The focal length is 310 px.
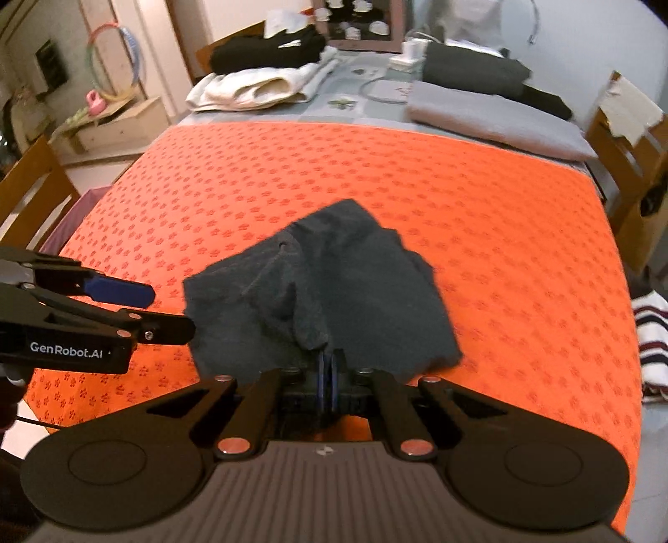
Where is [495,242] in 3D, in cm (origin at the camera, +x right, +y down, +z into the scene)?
(17.4, -3.9, 28.8)

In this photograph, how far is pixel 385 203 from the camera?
1.094ft

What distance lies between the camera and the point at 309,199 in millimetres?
350

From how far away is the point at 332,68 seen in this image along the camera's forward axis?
0.60 metres

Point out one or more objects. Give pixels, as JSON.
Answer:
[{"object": "striped cloth", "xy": [651, 334]}]

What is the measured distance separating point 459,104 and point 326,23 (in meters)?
0.59

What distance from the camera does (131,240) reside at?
34.9 centimetres

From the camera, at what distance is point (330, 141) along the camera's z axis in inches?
16.44

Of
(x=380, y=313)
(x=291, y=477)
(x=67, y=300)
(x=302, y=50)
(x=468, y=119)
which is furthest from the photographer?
(x=302, y=50)

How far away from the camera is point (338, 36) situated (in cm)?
70.3

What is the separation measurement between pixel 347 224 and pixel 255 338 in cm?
9.8

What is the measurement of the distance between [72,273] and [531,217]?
436mm

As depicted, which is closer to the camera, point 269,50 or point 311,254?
point 311,254

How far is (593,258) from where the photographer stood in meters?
0.26

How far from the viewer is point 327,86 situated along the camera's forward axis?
559mm

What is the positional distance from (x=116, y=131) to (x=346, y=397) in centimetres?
322.4

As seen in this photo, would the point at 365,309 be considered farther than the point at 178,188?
No

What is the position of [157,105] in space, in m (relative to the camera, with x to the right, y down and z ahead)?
(-1.531, -1.573, 2.155)
